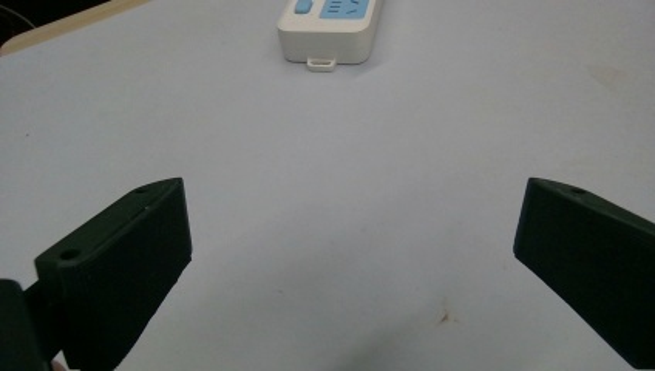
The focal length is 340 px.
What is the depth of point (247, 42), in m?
0.293
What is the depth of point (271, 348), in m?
0.148
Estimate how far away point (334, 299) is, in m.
0.158
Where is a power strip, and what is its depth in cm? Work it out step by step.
Position in the image: (326, 27)
Edges: (278, 35), (374, 35)
Size in the image = 374 - 278 = 96 px
Real size ≈ 7.1 cm
Depth = focal length * real size / size in the image = 340 * 7.1 / 96 = 25.1 cm
